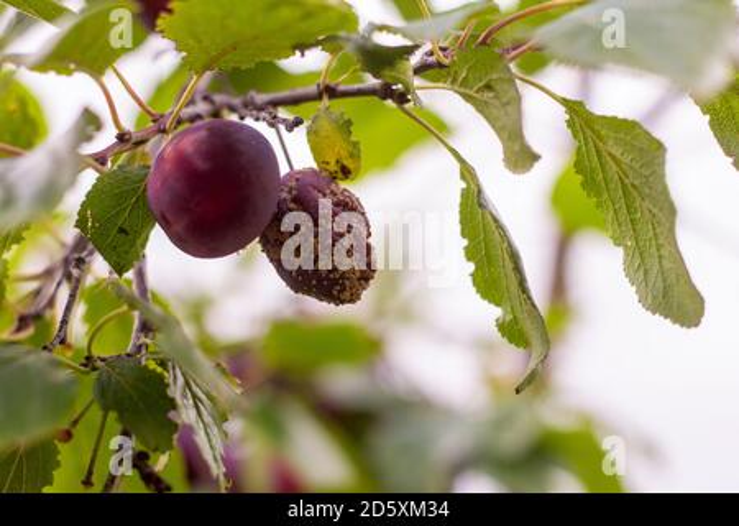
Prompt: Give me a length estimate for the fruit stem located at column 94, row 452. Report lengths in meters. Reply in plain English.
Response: The actual length of the fruit stem located at column 94, row 452 is close to 0.025 m.

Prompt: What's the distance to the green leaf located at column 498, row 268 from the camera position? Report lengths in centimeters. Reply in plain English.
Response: The estimated depth of the green leaf located at column 498, row 268 from the camera is 53.3 cm.

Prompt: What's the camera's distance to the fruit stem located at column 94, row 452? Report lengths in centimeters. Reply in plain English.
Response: Relative to the camera, the fruit stem located at column 94, row 452 sits at a depth of 55.3 cm.

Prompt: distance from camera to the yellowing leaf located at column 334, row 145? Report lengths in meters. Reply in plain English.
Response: The z-distance from the camera to the yellowing leaf located at column 334, row 145 is 0.528 m.

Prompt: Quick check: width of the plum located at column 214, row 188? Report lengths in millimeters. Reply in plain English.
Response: Width-wise, the plum located at column 214, row 188 comes in at 40 mm.

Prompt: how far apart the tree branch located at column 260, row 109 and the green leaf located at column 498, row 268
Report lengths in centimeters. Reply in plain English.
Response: The estimated distance from the green leaf located at column 498, row 268 to the tree branch located at column 260, row 109 is 9.0 cm.

